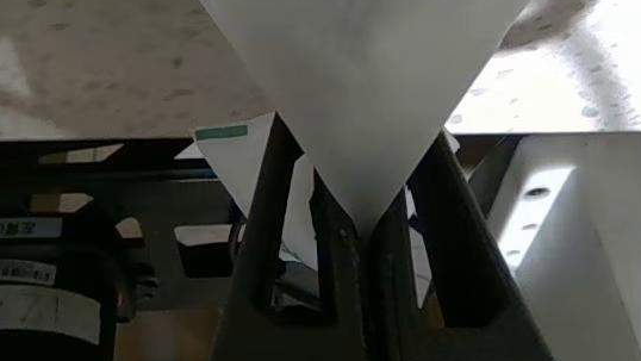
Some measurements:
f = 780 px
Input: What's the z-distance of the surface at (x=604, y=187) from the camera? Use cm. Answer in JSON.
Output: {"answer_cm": 34.4}
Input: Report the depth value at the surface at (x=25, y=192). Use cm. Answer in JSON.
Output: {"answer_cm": 34.6}
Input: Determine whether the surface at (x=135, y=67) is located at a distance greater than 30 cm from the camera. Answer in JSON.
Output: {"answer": false}
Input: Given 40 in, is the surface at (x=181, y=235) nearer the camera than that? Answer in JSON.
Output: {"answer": true}
